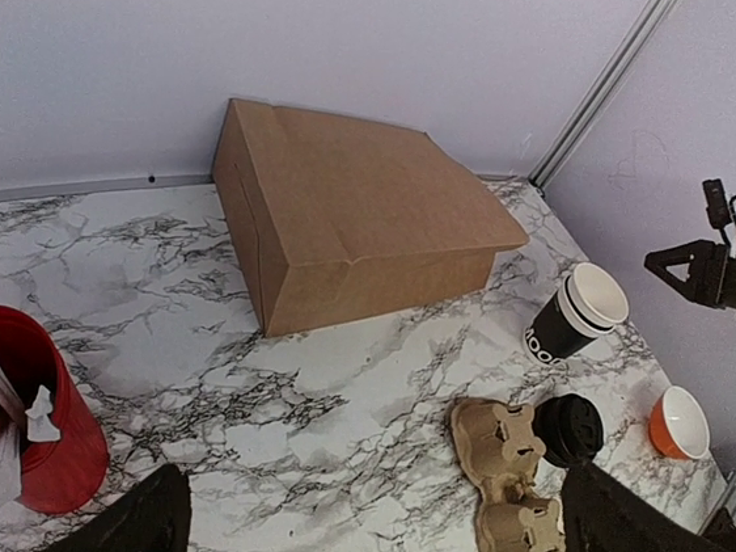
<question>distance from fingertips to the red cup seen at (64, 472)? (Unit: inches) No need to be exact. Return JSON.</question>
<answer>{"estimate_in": 10}</answer>
